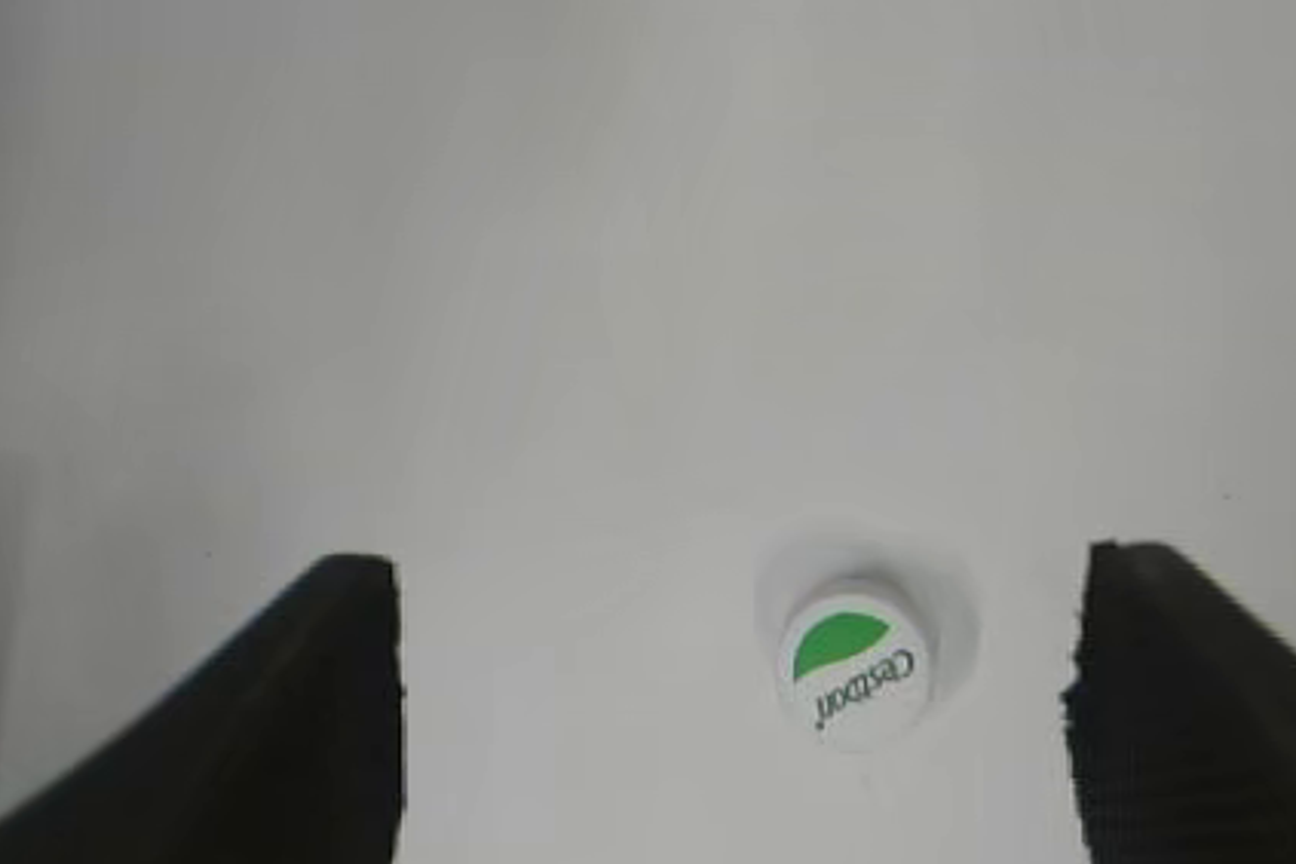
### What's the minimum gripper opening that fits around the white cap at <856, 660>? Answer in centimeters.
I'd say 3cm.

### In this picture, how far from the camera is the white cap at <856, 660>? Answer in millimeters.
Close to 293mm.

